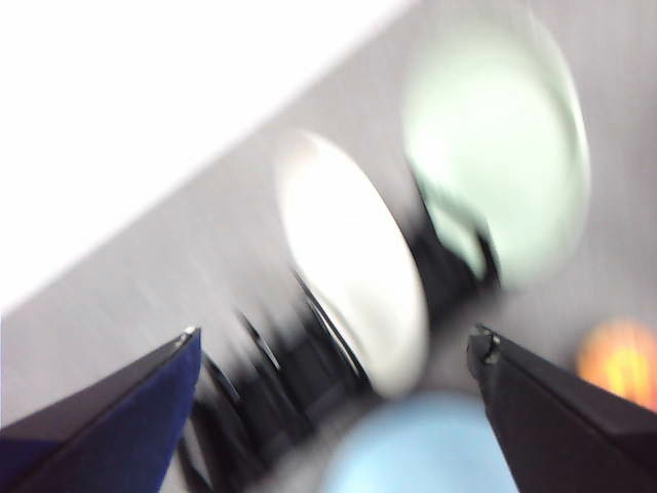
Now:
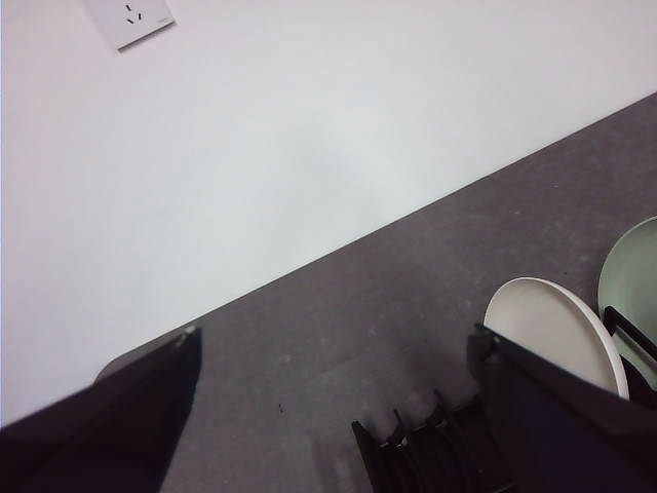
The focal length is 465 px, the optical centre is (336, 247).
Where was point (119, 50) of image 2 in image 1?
out of view
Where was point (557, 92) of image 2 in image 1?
out of view
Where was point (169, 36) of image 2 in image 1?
out of view
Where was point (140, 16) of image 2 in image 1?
out of view
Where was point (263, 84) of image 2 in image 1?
out of view
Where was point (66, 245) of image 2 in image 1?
out of view
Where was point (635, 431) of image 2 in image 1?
on the gripper
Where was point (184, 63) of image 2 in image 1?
out of view
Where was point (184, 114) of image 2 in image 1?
out of view
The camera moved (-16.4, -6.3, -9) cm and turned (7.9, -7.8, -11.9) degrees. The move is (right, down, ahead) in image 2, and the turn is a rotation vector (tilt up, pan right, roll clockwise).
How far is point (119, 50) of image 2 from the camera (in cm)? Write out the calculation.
Match in image 1: out of view, so can't triangulate
Estimated depth: about 68.8 cm
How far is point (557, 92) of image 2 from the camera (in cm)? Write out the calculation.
Match in image 1: out of view, so can't triangulate
Estimated depth: about 89.1 cm
